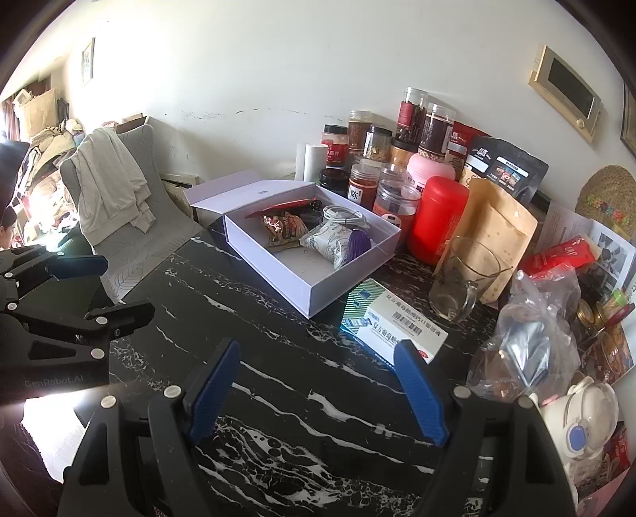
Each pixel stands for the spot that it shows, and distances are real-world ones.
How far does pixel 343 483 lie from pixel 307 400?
106 mm

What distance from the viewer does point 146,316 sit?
133 mm

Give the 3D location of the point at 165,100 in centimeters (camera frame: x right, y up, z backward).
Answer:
(-65.9, 76.2, -70.3)

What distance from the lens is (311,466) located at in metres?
0.194

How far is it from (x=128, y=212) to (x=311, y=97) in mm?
783

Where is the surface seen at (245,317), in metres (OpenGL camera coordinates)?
(-0.097, -0.059, -0.324)

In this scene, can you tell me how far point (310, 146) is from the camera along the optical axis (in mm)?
513

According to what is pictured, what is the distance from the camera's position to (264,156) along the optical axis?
72.5 cm

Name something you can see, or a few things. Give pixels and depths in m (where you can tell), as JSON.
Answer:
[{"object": "plastic bag", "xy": [528, 346]}, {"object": "blue-and-white medicine box", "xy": [393, 322], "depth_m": 0.250}, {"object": "open white box", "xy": [301, 286], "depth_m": 0.306}]

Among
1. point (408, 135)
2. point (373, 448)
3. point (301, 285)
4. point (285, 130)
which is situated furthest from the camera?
point (285, 130)

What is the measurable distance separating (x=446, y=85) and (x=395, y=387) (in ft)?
2.111

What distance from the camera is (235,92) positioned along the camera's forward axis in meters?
0.609

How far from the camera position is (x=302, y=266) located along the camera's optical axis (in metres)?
0.403

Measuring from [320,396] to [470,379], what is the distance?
0.672 feet

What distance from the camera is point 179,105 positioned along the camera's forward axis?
2.300 feet

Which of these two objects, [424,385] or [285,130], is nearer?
[424,385]

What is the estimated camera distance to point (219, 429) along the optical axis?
8.27 inches

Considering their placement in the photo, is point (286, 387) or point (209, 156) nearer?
point (286, 387)
